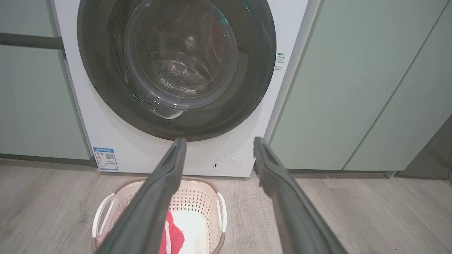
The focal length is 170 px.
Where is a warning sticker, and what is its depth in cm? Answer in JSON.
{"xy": [104, 153], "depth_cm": 60.8}
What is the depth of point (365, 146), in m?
0.750
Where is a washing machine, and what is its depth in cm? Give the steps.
Location: (178, 61)
Opposite edges: (73, 88), (279, 88)
Apparent span = 279 - 73 = 206 px
Real span ≈ 59.7 cm
Depth = focal length · real span / apparent span = 170 · 59.7 / 206 = 49.3 cm
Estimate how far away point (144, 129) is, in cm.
52.6
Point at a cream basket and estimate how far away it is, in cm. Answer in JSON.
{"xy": [196, 205], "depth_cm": 57.8}
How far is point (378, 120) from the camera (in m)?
0.680
